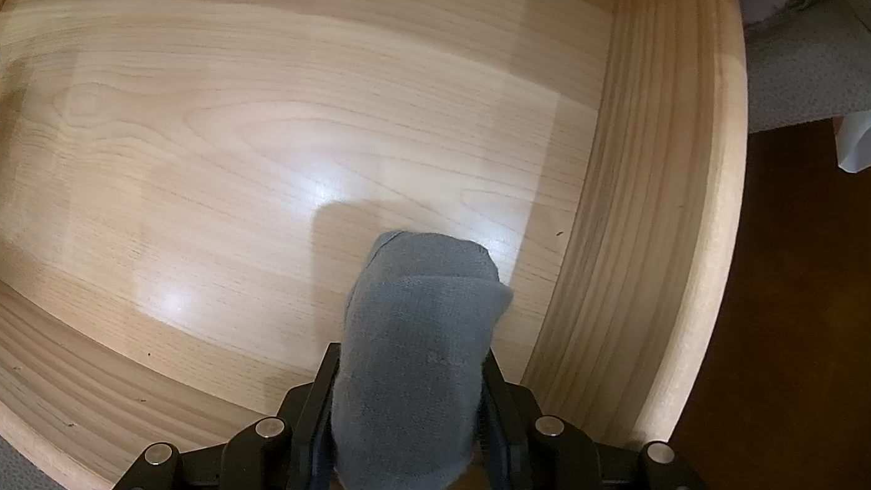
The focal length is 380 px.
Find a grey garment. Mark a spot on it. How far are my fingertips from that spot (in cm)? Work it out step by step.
Where the fingertips would meet: pixel (416, 362), depth ≈ 12.9 cm
Grey garment: pixel (429, 299), depth ≈ 9.1 cm
Ahead = object depth - fingertip depth = 9.1 - 12.9 = -3.8 cm
Right of the fingertips ≈ 0.3 cm
Down from the fingertips ≈ -2.6 cm
Total distance = sqrt(ahead^2 + right^2 + down^2) = sqrt((-3.8)^2 + 0.3^2 + (-2.6)^2) = 4.6 cm
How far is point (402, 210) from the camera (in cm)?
13.9
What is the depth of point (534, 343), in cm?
15.0
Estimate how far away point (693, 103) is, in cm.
9.0
